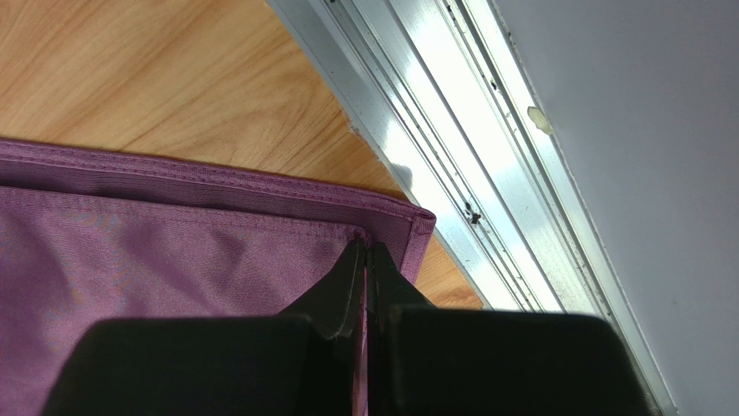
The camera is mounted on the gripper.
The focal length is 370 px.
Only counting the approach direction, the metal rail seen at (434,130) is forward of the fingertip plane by 4.8 cm.
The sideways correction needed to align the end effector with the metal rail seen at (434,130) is 3.1 cm right.
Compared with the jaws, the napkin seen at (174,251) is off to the left.
